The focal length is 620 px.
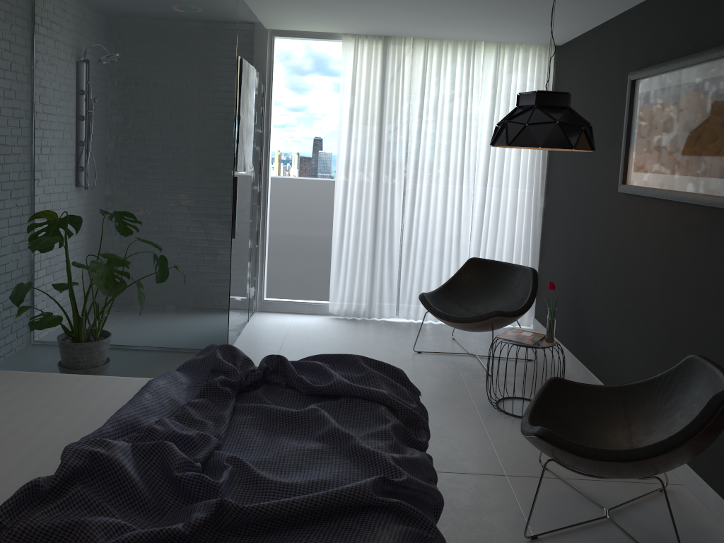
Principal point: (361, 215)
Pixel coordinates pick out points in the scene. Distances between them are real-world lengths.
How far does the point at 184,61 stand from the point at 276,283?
2.25 meters

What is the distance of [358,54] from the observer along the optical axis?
5384 millimetres

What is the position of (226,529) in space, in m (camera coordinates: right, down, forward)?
(-0.35, 0.81, 1.61)

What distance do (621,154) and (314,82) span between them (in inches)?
107

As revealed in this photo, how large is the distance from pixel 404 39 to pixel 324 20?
2.72 feet

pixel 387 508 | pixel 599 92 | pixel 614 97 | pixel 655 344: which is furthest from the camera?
pixel 599 92

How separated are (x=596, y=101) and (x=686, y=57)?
1.29m

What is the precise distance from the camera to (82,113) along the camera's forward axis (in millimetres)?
4306

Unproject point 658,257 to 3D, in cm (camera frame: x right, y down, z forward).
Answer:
(160, 22, 337)

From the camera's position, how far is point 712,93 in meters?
2.92

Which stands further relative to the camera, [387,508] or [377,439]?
[377,439]

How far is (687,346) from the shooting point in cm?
303

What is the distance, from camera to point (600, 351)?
408cm

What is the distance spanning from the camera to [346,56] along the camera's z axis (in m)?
5.37

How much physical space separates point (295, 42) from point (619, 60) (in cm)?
272

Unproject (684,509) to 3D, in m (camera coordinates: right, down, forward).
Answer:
(1.43, 1.30, 2.76)

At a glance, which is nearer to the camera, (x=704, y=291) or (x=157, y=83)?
(x=704, y=291)

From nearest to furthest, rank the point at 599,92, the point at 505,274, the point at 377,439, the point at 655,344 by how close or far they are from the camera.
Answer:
the point at 377,439, the point at 655,344, the point at 599,92, the point at 505,274

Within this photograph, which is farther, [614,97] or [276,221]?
[276,221]

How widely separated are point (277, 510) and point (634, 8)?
3575 mm

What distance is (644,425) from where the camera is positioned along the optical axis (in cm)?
276

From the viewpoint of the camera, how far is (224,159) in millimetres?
4336

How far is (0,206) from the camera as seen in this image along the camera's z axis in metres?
3.98
